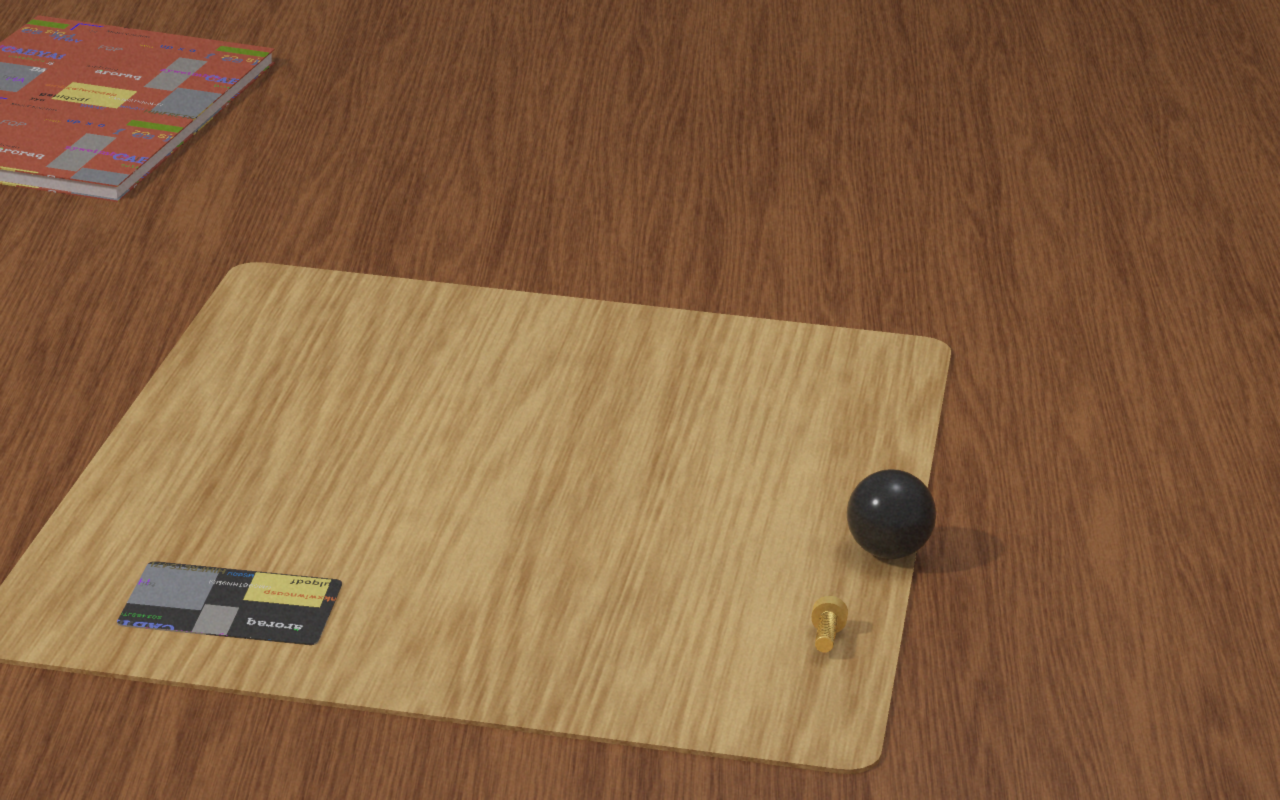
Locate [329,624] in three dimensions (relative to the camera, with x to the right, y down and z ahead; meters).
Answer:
(-0.131, 0.095, 1.244)

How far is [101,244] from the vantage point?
158.6cm

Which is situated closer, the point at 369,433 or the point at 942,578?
the point at 942,578

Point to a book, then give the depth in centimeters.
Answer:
(109, 101), 174.5 centimeters

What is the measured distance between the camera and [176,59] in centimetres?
181.2

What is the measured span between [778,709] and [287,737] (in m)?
0.20

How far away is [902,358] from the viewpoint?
1499 mm

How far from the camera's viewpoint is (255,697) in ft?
3.92

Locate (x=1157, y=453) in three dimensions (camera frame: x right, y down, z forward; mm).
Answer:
(250, 26, 1422)

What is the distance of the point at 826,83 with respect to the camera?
185.3cm

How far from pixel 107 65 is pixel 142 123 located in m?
0.10

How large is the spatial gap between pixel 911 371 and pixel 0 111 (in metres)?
0.58

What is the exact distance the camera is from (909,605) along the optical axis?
1284 millimetres

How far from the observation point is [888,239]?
1639mm

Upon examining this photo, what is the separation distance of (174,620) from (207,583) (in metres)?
0.03

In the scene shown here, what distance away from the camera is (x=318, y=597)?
1.26 meters

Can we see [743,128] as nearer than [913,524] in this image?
No

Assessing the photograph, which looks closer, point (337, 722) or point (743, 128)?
point (337, 722)

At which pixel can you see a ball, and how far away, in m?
[891,514], 1.291 m
